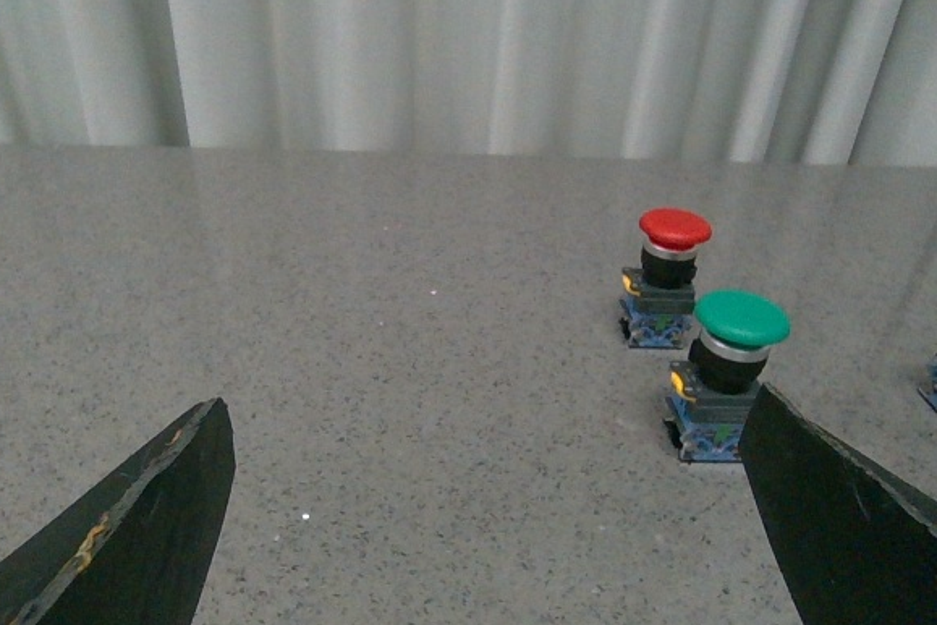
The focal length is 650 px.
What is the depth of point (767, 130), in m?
0.670
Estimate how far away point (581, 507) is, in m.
0.277
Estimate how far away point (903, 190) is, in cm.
61.5
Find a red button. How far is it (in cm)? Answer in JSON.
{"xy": [675, 229], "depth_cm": 34.6}
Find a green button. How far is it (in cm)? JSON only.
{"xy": [740, 318], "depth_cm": 27.3}
